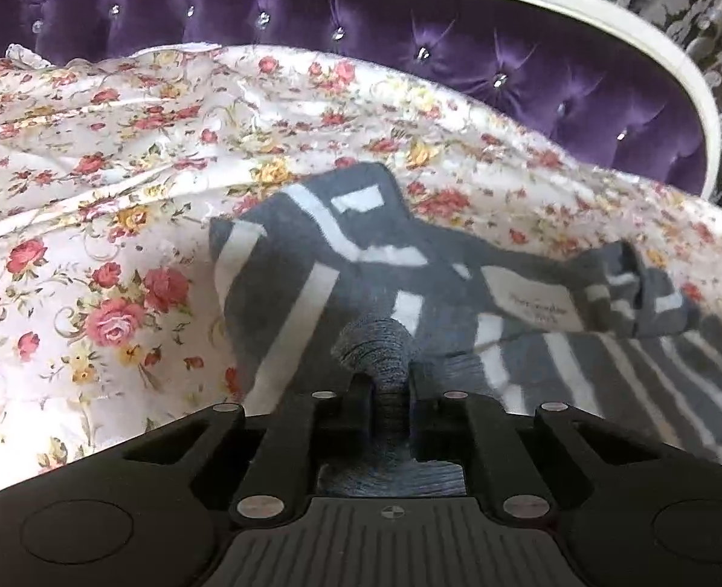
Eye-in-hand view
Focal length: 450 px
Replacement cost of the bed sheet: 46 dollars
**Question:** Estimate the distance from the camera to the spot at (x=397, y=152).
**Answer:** 346 millimetres

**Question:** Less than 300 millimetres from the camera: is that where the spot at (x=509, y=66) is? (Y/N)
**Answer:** N

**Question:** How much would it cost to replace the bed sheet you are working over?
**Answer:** Replacing the bed sheet would cost 46 dollars.

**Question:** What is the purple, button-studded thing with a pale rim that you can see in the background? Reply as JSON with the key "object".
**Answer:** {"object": "headboard"}

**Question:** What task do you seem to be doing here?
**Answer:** I seem to be picking up or arranging a piece of clothing on a bed.

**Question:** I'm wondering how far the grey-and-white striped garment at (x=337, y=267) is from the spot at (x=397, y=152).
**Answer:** 164 millimetres

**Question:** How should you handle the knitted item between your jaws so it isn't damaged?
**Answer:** Grip gently and avoid stretching the knit.

